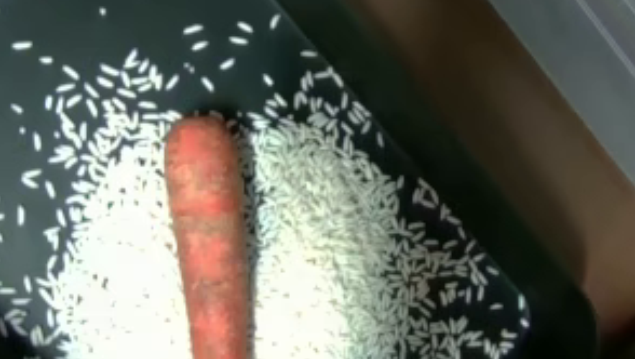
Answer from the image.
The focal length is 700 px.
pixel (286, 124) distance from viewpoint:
29 cm
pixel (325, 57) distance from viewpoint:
29 cm
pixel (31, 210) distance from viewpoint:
27 cm
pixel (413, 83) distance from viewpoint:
27 cm
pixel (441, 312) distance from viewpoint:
30 cm
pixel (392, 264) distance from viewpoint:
29 cm
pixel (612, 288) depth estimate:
31 cm
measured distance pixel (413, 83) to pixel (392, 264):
8 cm
